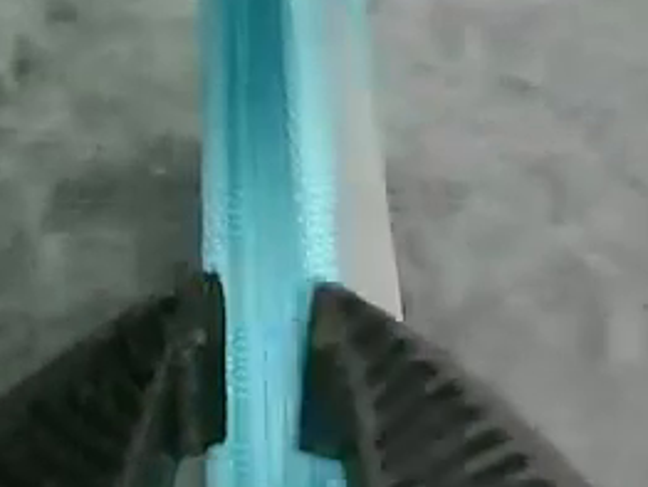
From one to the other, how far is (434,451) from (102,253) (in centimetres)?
15.7

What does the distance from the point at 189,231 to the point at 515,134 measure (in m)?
0.11

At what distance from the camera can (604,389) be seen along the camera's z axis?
1.032 ft

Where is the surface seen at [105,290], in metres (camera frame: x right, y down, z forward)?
(-0.048, 0.010, 0.248)

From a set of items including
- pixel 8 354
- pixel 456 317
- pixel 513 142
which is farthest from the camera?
pixel 513 142

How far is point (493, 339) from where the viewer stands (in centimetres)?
30.0

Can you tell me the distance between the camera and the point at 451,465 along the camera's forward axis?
0.337ft

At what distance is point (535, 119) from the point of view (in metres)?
0.33

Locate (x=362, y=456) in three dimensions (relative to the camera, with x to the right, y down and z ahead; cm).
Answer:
(0.4, 2.0, 10.6)

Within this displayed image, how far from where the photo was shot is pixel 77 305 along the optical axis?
24.4 centimetres

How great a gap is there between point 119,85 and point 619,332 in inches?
6.27

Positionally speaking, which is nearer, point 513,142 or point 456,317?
point 456,317

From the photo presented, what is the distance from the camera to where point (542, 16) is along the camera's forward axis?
1.139ft

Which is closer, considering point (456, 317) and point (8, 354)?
point (8, 354)

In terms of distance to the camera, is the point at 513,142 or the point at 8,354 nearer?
the point at 8,354

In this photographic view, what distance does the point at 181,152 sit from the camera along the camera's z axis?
266mm

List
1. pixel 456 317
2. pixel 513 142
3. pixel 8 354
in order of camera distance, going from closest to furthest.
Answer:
1. pixel 8 354
2. pixel 456 317
3. pixel 513 142

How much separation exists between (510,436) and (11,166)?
16.6 cm

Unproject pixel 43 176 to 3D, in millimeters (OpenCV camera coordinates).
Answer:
(-62, -15, 247)

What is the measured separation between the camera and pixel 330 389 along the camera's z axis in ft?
0.41

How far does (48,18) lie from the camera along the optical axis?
0.26m

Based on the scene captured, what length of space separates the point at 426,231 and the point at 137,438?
0.649 ft

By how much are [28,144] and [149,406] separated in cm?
15.0
